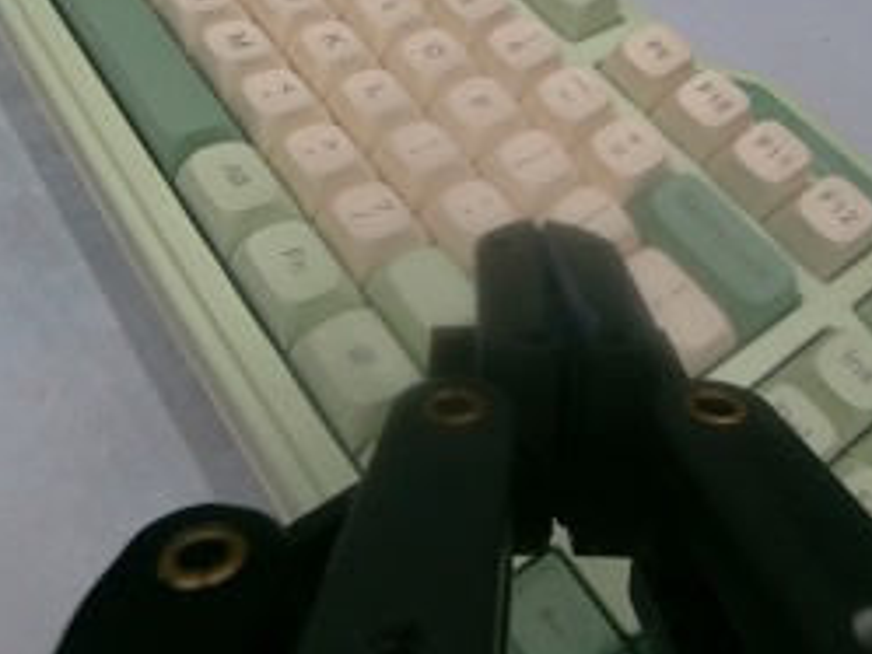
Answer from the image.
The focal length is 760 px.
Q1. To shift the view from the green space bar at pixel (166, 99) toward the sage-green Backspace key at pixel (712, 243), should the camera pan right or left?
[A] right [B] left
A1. [A]

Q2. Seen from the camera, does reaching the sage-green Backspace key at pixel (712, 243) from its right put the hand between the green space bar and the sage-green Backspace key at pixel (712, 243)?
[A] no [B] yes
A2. [A]

